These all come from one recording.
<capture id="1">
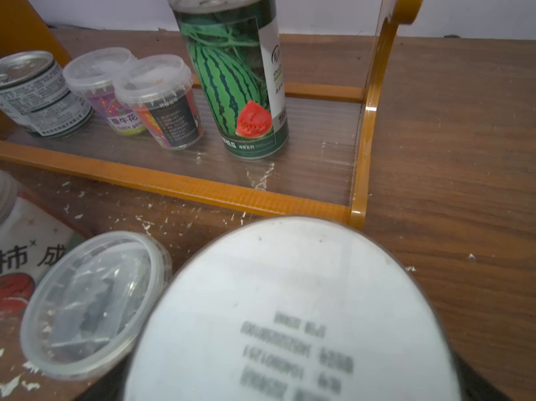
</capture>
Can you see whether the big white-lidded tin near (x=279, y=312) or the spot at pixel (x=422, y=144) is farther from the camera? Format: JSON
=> {"value": "spot at pixel (x=422, y=144)"}
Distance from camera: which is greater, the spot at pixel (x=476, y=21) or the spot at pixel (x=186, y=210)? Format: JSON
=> {"value": "spot at pixel (x=476, y=21)"}
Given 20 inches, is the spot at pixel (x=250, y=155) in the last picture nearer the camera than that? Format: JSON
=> {"value": true}
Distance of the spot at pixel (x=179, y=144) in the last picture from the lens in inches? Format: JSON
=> {"value_in": 10.1}
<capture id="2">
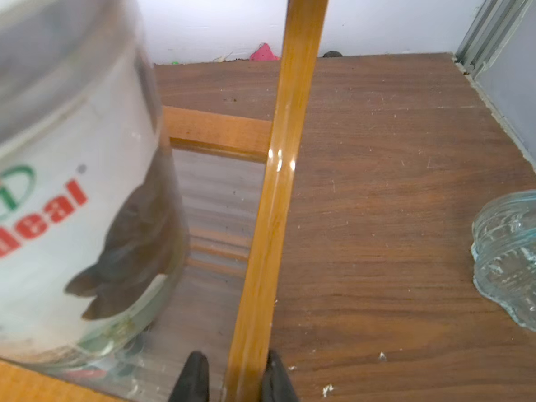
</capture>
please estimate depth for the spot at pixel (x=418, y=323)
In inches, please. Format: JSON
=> {"value_in": 10.8}
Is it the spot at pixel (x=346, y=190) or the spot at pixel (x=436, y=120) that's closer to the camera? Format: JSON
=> {"value": "spot at pixel (x=346, y=190)"}
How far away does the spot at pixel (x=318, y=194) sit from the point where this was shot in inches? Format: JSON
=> {"value_in": 13.3}
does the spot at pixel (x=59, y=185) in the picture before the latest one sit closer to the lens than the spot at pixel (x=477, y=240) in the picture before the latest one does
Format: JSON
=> {"value": false}
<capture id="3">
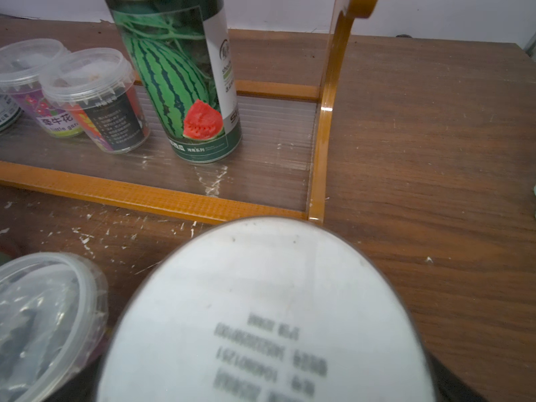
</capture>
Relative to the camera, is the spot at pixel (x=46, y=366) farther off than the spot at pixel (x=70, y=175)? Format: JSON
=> {"value": false}
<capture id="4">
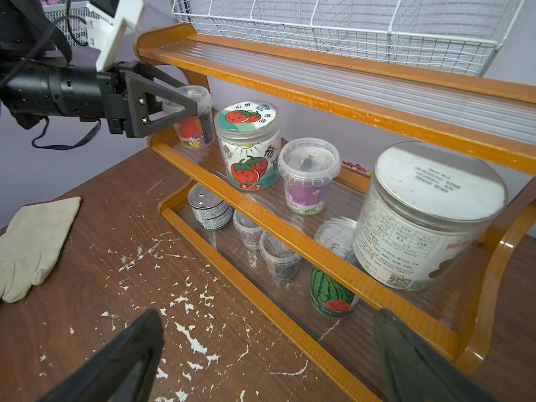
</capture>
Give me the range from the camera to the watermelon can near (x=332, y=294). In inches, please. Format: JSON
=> {"value_in": 11.1}
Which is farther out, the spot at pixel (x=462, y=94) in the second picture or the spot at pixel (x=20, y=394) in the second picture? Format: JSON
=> {"value": "spot at pixel (x=462, y=94) in the second picture"}
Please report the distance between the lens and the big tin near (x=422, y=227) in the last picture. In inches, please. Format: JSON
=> {"value_in": 6.2}
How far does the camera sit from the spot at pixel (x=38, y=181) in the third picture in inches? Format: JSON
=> {"value_in": 7.7}
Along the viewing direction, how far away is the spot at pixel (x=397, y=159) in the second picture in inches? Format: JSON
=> {"value_in": 14.8}
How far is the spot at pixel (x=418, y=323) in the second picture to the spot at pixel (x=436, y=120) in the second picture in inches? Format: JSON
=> {"value_in": 10.1}
